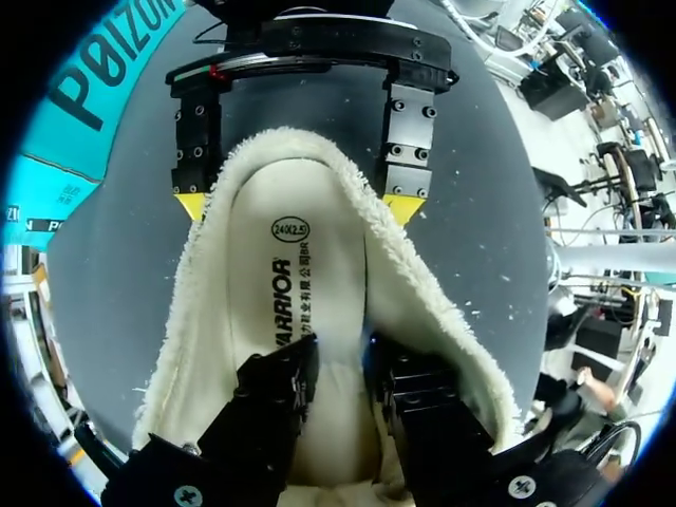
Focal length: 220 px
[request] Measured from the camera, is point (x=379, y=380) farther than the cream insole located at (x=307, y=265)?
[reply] No.
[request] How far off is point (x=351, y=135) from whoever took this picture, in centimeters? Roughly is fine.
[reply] About 12 centimeters.
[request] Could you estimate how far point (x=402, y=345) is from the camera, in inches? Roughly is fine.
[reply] About 3 inches.
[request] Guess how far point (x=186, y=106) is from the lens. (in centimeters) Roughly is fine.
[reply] About 6 centimeters.
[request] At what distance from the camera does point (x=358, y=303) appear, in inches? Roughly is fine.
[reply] About 4 inches.
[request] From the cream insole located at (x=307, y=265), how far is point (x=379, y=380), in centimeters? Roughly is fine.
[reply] About 6 centimeters.
